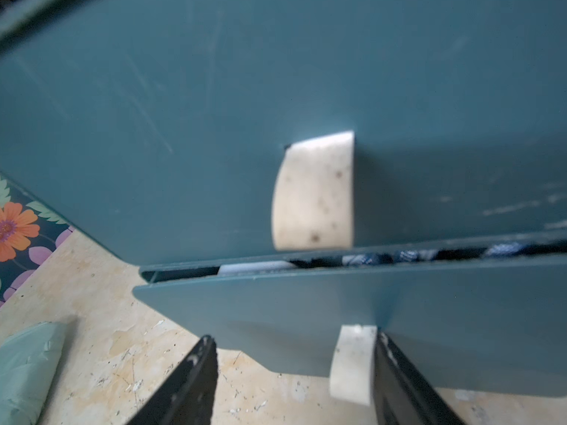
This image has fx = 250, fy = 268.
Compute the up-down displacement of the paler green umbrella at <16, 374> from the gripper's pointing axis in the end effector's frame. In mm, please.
Down 166 mm
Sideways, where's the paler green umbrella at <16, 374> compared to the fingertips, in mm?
Left 273 mm
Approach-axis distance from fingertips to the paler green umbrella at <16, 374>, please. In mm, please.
91 mm
